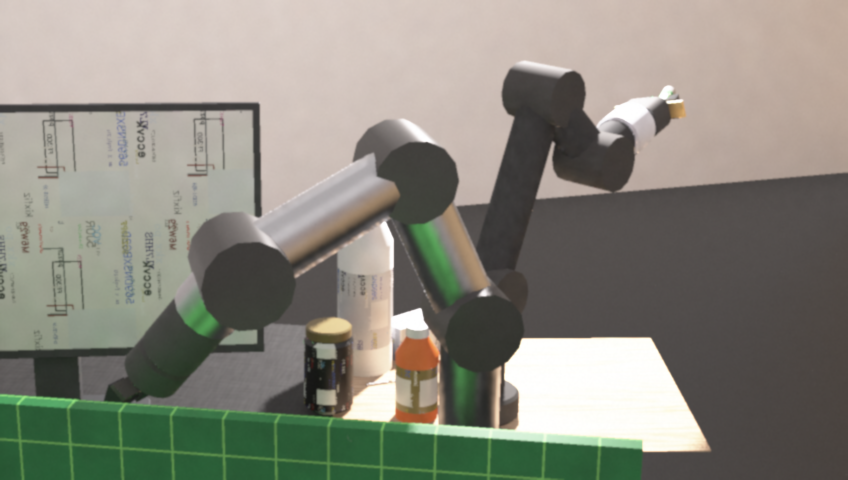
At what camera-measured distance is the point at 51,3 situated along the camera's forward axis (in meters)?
4.43

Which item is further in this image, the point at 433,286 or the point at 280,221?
the point at 433,286

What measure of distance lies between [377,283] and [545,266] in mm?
2552

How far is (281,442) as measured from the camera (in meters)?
1.36

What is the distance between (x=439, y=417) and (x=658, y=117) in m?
0.54

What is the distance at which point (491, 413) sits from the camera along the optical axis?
1720 mm

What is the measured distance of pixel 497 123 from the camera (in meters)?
5.05

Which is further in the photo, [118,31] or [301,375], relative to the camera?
[118,31]

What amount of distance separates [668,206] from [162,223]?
3.55 meters

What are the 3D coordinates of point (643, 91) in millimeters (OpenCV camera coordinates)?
(779, -527, 5198)

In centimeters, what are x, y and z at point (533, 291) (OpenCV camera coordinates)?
(32.1, 15.1, 428.8)

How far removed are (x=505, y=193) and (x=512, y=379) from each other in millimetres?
314

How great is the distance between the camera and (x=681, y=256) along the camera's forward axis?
461.3 centimetres

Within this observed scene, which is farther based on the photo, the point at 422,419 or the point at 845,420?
the point at 845,420

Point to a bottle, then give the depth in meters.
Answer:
(368, 299), 1.989 meters

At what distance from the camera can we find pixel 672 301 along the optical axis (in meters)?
4.23

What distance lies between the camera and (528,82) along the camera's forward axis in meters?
1.83

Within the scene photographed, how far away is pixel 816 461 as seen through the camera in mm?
3275
